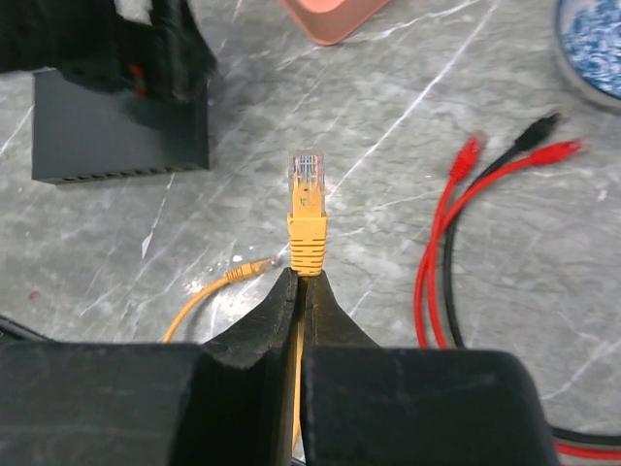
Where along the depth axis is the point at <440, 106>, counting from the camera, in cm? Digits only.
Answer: 31.0
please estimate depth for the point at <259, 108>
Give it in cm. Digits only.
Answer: 33.5
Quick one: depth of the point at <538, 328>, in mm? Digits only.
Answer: 286
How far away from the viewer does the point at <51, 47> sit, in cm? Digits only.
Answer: 22.1
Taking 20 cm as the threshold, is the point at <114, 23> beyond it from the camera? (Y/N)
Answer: Y
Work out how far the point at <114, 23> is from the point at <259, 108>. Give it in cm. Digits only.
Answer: 12.5
